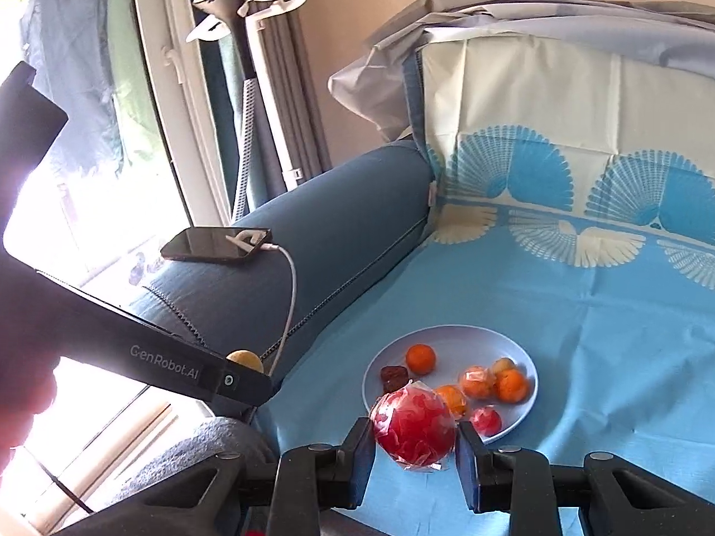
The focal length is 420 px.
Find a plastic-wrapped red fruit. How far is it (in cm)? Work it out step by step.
Position in the image: (414, 427)
Edge pixels: (379, 444), (448, 409)
Apparent size = √((448 − 379)² + (444 − 409)²) = 77 px
True size ≈ 2.4 cm
Depth = focal length × true size / apparent size = 420 × 2.4 / 77 = 13.1 cm
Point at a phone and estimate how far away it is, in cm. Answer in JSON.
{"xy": [194, 244], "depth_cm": 50.6}
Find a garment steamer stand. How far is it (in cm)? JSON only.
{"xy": [225, 1], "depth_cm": 59.7}
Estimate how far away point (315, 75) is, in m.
1.037
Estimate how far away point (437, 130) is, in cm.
78.7
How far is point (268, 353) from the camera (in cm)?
49.7
